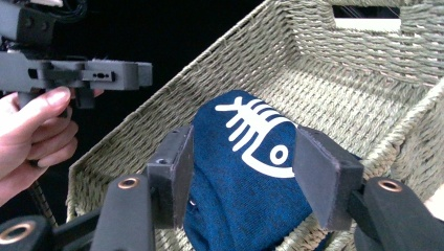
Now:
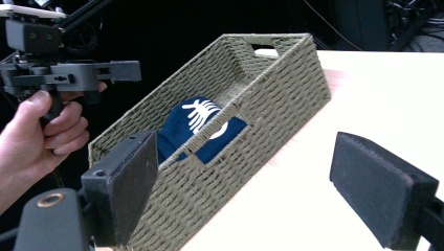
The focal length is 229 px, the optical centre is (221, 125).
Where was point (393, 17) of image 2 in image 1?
out of view
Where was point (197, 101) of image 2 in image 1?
[239, 100]
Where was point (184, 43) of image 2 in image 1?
[196, 11]
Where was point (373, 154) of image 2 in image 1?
on the gripper
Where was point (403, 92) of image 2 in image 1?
out of view
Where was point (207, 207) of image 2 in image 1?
out of view
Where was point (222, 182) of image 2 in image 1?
out of view
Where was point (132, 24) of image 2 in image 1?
out of view
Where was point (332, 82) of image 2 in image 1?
out of view
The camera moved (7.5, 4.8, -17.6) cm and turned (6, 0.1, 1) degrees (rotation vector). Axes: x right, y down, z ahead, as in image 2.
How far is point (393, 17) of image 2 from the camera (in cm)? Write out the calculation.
Match in image 1: out of view, so can't triangulate
Depth ≈ 120.4 cm
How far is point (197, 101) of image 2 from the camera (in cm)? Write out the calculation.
Match in image 1: (239, 100)
Lens distortion: small
With the camera's turn undone = (239, 100) rotated by (-6, -0.1, -1) degrees = (238, 124)
Shift in x = 238 − 197 = 41 px
Pixels from centre = 238 − 221 = 17 px
Depth = (focal length × move right − pixels from centre × move ahead) / shift = (229 × 7.5 − 17 × (-17.6)) / 41 = (1717.5 − (-299.2)) / 41 = 2016.7 / 41 = 49.2 cm
